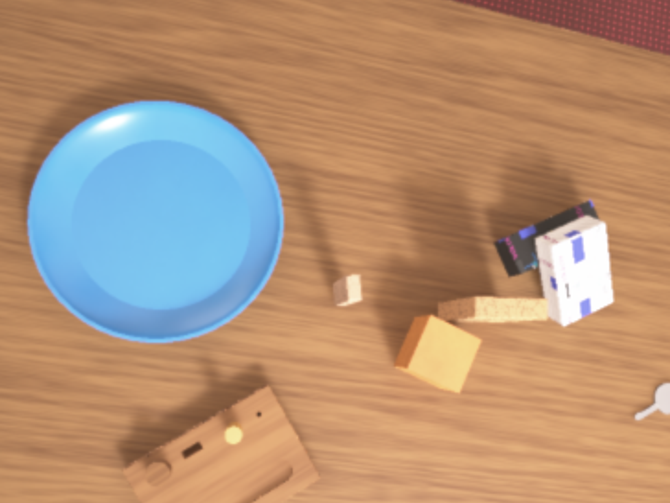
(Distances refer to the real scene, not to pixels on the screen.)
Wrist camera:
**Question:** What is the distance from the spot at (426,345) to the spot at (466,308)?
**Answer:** 44 millimeters

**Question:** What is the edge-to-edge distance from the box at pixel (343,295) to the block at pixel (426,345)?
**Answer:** 59 millimeters

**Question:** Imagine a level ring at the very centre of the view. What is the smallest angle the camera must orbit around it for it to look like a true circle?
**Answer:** 12 degrees

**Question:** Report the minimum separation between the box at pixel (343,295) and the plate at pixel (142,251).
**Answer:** 51 millimeters

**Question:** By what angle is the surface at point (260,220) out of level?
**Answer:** 31 degrees

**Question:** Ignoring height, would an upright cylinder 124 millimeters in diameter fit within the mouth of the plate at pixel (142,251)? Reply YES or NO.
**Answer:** YES

